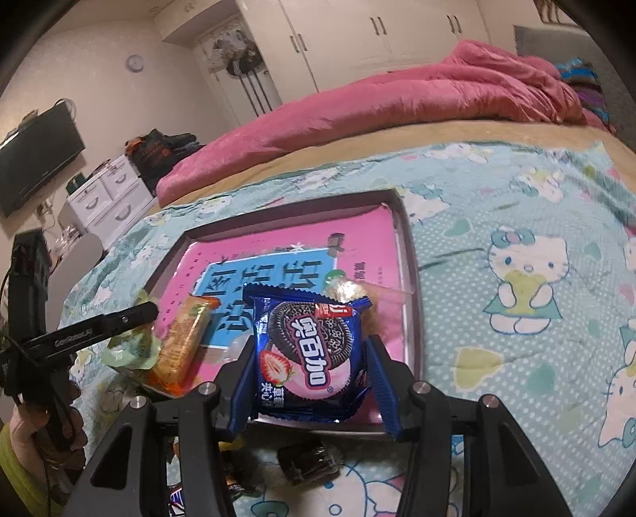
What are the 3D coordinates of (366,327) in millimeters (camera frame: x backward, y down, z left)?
(-162, 33, -35)

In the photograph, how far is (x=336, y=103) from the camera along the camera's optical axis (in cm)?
49.7

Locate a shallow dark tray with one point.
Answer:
(409, 274)

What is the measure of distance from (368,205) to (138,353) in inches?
10.89

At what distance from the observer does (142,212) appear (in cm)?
127.6

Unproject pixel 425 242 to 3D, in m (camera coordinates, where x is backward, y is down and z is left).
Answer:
(-0.211, -0.033, -0.103)

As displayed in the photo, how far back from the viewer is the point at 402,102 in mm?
451

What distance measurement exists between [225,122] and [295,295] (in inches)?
139.20

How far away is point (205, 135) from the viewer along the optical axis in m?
2.33

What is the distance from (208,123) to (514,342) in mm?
3311

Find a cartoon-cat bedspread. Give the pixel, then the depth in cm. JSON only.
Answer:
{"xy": [516, 298], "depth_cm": 13.8}

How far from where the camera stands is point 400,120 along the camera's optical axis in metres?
0.47

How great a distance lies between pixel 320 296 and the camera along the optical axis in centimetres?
12.2

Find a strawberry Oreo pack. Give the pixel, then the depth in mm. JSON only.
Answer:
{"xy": [308, 353], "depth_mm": 102}

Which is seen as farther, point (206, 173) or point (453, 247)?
point (206, 173)

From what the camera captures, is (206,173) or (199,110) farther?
(199,110)

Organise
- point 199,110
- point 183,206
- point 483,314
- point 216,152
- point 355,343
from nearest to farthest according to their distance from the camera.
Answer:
point 355,343
point 483,314
point 183,206
point 216,152
point 199,110

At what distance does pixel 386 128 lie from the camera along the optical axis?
1.600 ft

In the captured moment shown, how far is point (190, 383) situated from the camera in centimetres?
17.2

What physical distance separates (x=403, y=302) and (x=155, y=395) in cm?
22.1
